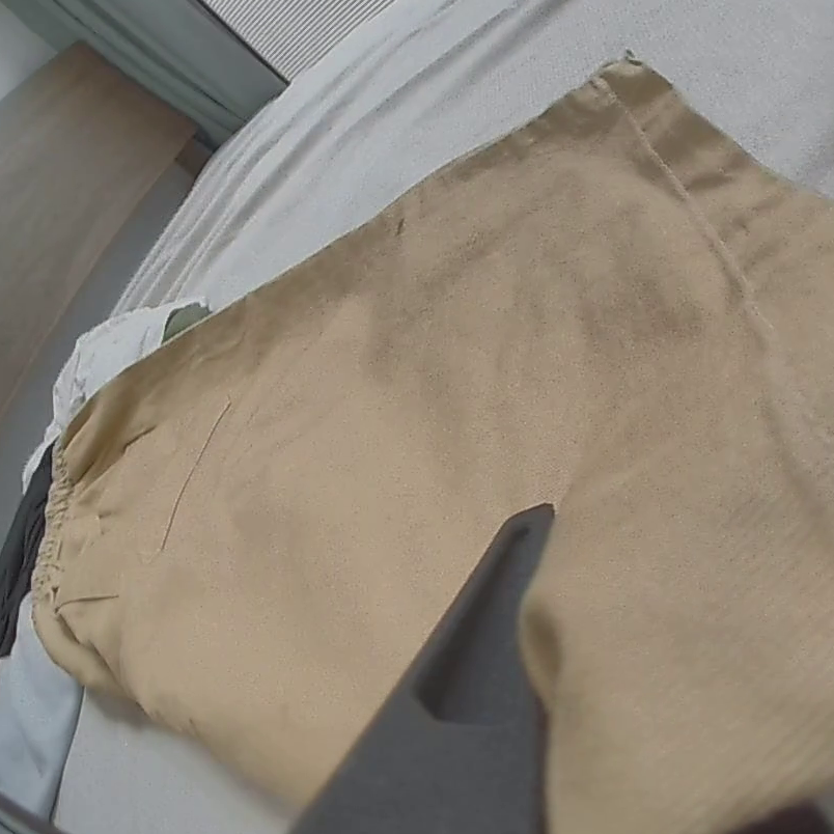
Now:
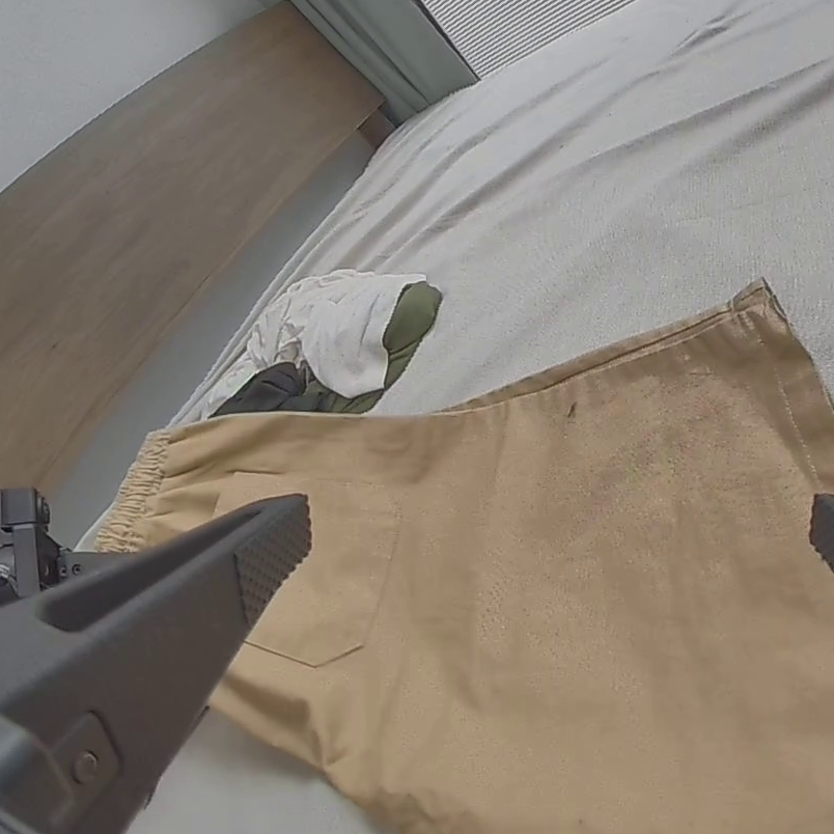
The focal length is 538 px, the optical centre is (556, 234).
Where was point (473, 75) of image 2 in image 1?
[283, 82]
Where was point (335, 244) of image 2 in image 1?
[152, 281]
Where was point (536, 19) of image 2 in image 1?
[337, 13]
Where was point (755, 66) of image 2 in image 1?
out of view
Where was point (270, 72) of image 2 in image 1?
[70, 118]
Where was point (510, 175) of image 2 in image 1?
[287, 169]
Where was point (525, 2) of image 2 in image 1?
out of view
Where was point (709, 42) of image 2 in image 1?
out of view
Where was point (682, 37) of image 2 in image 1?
out of view
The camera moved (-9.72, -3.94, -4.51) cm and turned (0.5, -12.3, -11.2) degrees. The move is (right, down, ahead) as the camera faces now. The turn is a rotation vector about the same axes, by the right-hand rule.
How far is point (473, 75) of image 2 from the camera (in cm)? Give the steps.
Match in image 1: (283, 82)
Lens distortion: too large to triangulate
Depth by eye ≈ 134.1 cm
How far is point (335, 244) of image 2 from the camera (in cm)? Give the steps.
Match in image 1: (152, 281)
Lens distortion: too large to triangulate
Depth by eye ≈ 90.7 cm
